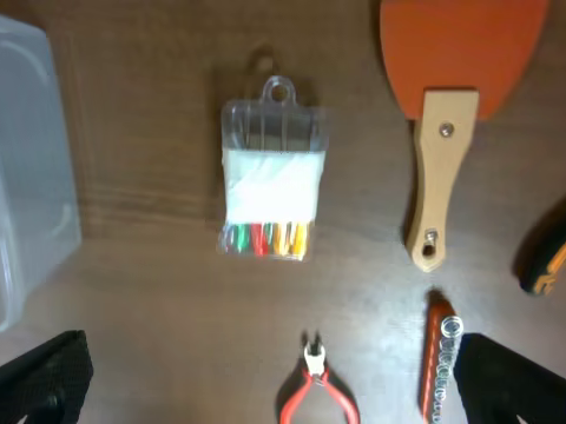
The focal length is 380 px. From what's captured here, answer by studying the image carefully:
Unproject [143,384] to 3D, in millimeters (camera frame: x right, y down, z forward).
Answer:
(-132, 163, 355)

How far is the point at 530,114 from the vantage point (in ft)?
0.879

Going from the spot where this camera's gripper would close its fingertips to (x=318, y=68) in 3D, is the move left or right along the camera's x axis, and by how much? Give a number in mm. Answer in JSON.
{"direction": "right", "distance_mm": 28}

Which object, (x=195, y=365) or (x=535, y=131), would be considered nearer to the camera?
(x=535, y=131)

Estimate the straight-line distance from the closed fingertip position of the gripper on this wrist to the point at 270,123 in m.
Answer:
0.187

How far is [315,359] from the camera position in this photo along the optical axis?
1.076 ft

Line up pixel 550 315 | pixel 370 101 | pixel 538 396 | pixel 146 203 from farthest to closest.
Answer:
pixel 550 315, pixel 146 203, pixel 370 101, pixel 538 396

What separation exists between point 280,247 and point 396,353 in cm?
15.2

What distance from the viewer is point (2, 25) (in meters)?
0.249

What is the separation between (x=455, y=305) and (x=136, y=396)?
0.303m

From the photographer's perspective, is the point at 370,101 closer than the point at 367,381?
Yes

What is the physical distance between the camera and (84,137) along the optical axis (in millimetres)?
279

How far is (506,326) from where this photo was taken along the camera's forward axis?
324 mm

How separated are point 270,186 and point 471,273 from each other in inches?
7.11

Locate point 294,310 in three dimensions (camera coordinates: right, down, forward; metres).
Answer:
(0.009, 0.083, 0.324)

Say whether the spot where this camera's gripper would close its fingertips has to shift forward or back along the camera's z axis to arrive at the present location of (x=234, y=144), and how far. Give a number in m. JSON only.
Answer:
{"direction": "forward", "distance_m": 0.148}

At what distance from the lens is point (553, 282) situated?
1.012ft

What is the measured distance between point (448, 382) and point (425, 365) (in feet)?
0.096

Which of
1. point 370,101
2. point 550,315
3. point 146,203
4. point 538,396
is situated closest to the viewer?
point 538,396

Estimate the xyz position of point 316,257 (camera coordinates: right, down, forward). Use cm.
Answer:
(2.7, 3.6, 30.7)

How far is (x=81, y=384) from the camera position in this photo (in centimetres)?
9.1

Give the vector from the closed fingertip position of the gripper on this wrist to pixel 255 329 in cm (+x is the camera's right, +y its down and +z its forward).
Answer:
(-2.0, 6.7, 23.6)

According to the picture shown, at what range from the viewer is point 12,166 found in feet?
0.937

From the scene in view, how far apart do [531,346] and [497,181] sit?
0.507 ft

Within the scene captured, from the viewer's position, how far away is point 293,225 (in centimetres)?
26.9

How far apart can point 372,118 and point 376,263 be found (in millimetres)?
113

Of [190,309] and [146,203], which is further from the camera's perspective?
[190,309]
